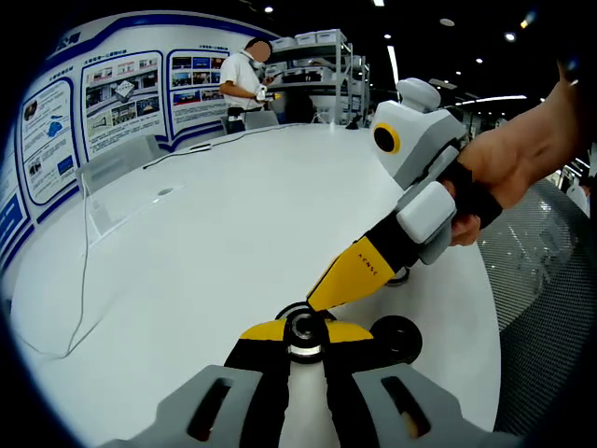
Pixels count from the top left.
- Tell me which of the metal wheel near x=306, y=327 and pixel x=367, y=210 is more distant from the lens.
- pixel x=367, y=210
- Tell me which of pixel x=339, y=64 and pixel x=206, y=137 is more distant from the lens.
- pixel x=206, y=137
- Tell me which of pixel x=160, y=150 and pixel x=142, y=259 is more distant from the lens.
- pixel x=160, y=150
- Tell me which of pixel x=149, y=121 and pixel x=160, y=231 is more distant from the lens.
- pixel x=149, y=121
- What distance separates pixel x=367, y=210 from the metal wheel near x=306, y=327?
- 209 millimeters
